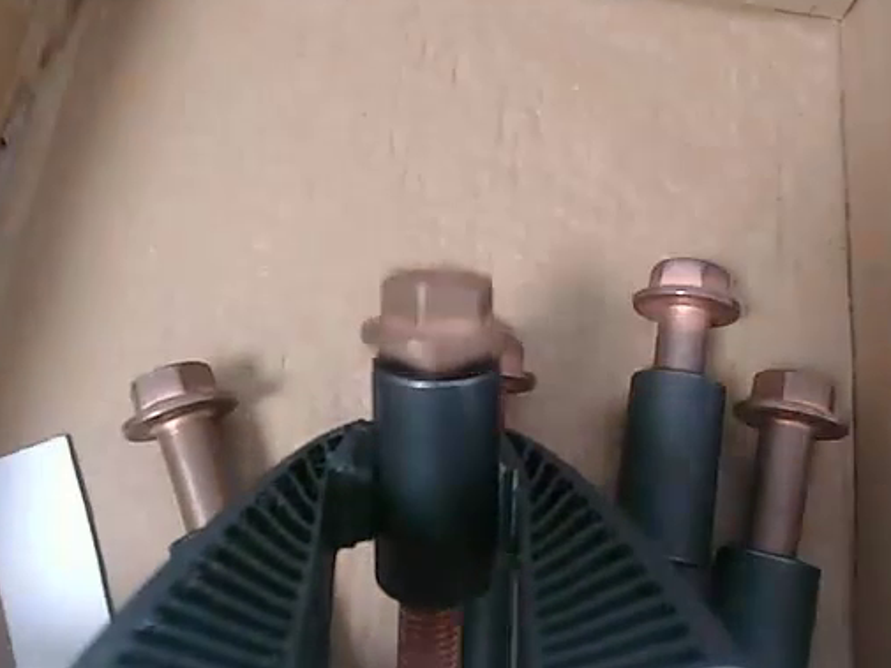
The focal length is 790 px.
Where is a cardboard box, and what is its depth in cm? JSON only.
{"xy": [184, 126], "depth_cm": 18.4}
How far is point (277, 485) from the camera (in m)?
0.109
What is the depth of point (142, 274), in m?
0.171
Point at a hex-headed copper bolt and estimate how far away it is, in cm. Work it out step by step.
Location: (688, 298)
Endpoints: (655, 353), (714, 263)
Apparent span = √((714 − 655)² + (353 − 263)²) = 108 px
True span ≈ 2.2 cm
Depth = focal length × true span / apparent span = 790 × 2.2 / 108 = 16.1 cm
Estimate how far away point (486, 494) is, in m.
0.116
